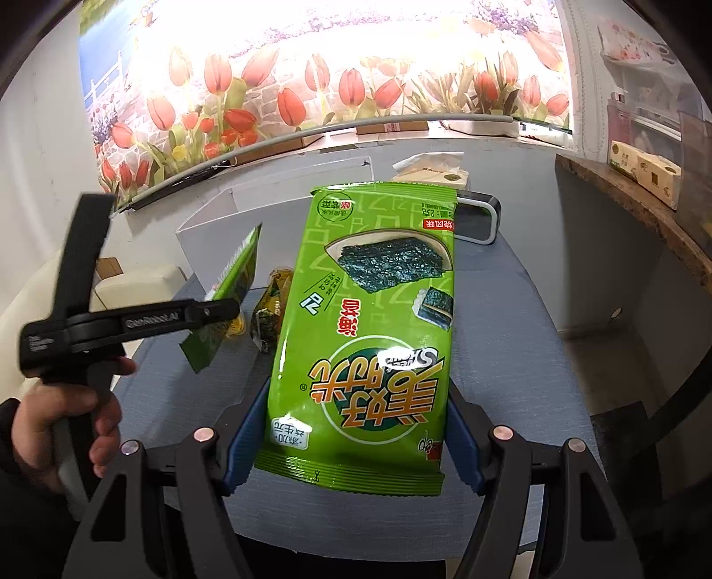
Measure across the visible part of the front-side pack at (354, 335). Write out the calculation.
True span ≈ 6.8 cm
Endpoints: (280, 330), (451, 343)
Apparent span = √((451 − 280)² + (343 − 330)²) = 171 px
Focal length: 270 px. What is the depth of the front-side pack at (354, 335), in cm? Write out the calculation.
Depth = focal length × true span ÷ apparent span = 270 × 6.8 ÷ 171 = 10.7 cm
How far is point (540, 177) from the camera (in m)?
0.528
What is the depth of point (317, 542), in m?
0.142
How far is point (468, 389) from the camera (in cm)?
21.6
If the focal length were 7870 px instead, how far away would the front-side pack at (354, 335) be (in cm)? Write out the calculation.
Depth = focal length × true span ÷ apparent span = 7870 × 6.8 ÷ 171 = 313.0 cm
